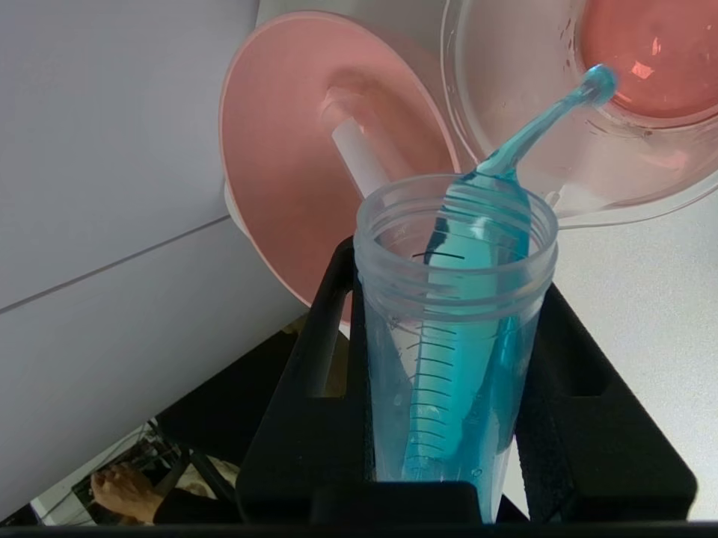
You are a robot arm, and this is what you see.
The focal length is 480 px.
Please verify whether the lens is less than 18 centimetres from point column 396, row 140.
No
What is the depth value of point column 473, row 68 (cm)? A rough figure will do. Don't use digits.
Twenty-four centimetres
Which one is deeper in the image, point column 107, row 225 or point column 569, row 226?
Point column 107, row 225
